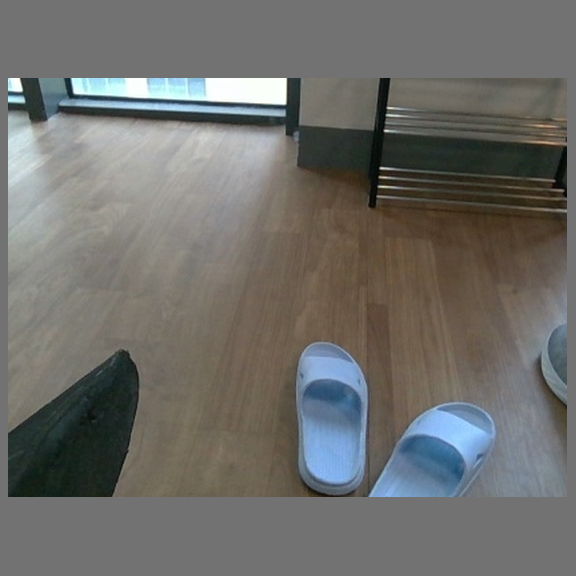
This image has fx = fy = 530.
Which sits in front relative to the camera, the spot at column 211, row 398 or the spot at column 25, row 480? It's the spot at column 25, row 480.
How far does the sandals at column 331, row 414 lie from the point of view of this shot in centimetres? Estimated at 68 centimetres.
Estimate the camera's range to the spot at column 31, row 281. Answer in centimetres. Looks like 100 centimetres.
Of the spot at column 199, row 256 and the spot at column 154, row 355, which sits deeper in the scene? Probably the spot at column 199, row 256.
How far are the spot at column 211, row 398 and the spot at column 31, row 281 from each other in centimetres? Around 47 centimetres.
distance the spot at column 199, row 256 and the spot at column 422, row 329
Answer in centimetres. About 45 centimetres apart.
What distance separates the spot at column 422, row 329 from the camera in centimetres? Estimated at 87 centimetres.
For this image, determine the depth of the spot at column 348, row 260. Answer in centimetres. About 104 centimetres from the camera.
